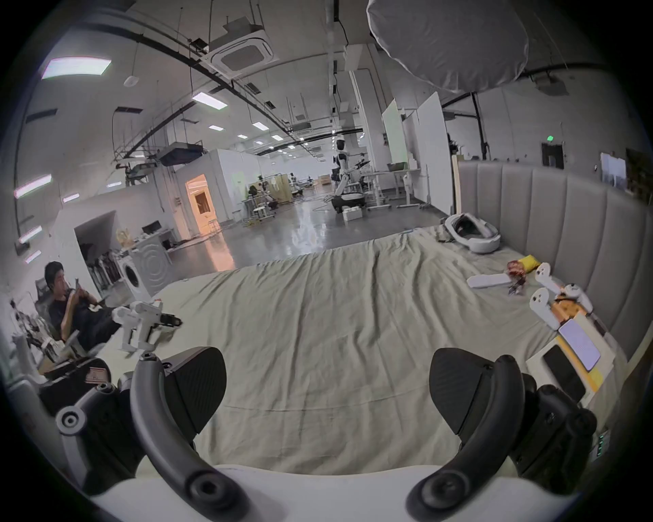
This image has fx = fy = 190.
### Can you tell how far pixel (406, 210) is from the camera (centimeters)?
329.8 centimeters

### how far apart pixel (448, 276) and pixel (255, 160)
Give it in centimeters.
773.4 centimeters

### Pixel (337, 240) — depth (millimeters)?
2606 millimeters

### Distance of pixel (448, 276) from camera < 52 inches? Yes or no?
Yes

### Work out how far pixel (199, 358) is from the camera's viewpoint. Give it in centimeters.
7.2 centimeters

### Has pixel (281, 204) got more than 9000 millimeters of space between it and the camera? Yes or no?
No

